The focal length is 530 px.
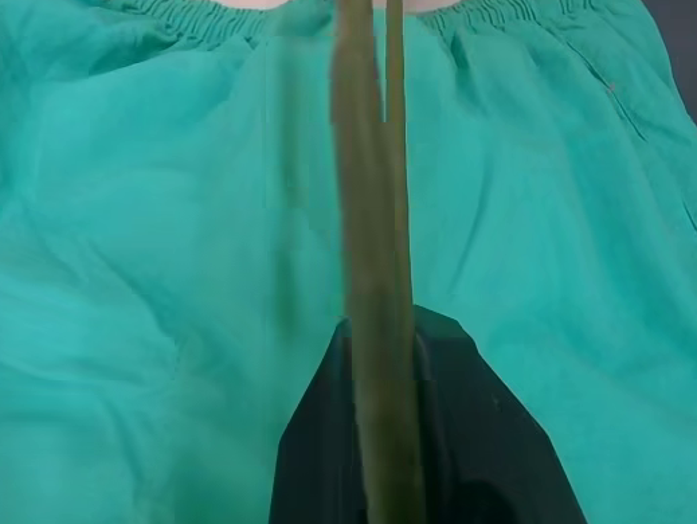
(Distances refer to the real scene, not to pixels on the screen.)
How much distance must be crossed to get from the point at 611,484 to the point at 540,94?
12.9 cm

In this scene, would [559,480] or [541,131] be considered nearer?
[559,480]

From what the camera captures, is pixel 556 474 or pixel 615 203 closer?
pixel 556 474

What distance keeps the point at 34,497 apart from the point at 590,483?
0.127m

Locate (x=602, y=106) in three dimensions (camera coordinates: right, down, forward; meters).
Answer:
(0.088, -0.054, 0.183)

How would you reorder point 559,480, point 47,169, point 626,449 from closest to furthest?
point 559,480 < point 626,449 < point 47,169

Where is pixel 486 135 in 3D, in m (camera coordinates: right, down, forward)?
(0.045, -0.041, 0.170)

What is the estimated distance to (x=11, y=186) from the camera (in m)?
0.167

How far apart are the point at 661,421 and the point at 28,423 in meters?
0.158

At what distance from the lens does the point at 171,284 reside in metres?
0.145

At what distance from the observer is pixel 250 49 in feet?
0.652

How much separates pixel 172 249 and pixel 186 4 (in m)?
0.130

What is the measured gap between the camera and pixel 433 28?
0.671 ft

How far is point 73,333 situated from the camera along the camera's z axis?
13.5 centimetres

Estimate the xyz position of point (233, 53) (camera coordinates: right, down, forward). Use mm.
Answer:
(-43, -78, 197)

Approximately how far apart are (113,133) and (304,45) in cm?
7.0

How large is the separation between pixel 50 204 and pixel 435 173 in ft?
0.389

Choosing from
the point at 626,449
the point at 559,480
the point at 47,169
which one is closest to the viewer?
the point at 559,480

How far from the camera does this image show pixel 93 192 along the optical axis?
0.538 ft

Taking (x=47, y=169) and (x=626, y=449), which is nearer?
(x=626, y=449)

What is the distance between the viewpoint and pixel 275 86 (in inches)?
6.63

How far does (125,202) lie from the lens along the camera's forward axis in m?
0.161

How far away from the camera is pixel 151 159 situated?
0.169 m
